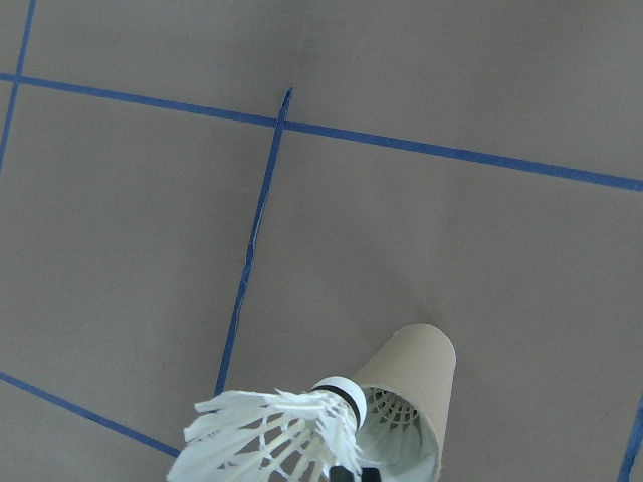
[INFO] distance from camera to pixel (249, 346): 520 millimetres
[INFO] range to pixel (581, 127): 423 millimetres
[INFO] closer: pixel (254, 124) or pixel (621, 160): Pixel (621, 160)
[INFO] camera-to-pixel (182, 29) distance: 552 millimetres
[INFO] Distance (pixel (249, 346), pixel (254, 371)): 27 millimetres
